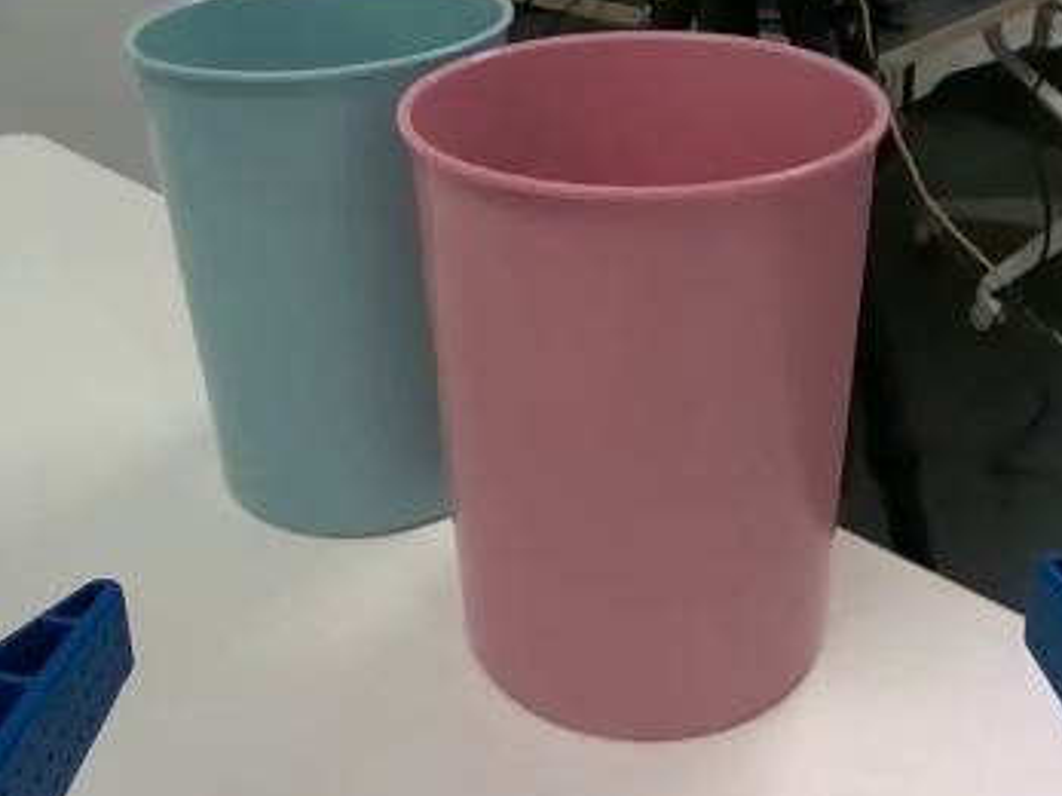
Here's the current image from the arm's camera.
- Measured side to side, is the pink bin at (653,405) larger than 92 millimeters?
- Yes.
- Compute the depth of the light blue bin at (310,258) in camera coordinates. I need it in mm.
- Approx. 482 millimeters.
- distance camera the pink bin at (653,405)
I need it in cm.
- Approx. 36.8 centimeters.
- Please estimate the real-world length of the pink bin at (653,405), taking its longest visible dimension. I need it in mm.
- Approx. 266 millimeters.
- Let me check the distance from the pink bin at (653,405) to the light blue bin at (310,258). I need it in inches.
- Approx. 7.0 inches.
